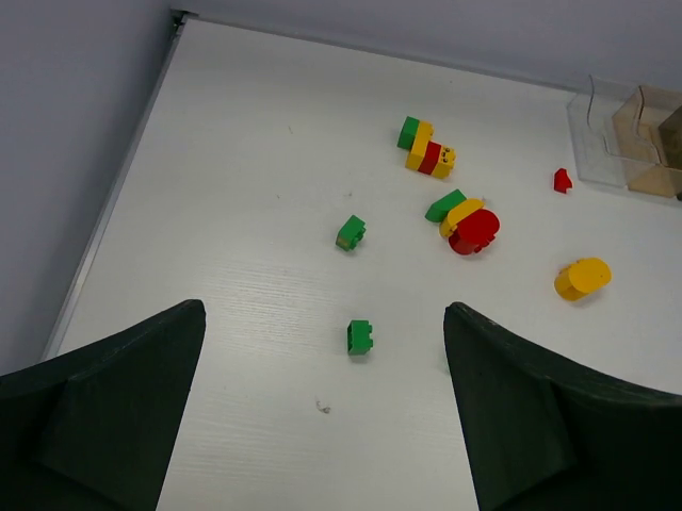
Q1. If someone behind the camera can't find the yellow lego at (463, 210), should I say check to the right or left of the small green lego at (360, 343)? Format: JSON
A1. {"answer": "right"}

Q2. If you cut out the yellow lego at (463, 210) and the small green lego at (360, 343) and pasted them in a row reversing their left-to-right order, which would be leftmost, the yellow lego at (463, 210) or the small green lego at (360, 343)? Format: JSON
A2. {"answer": "the yellow lego"}

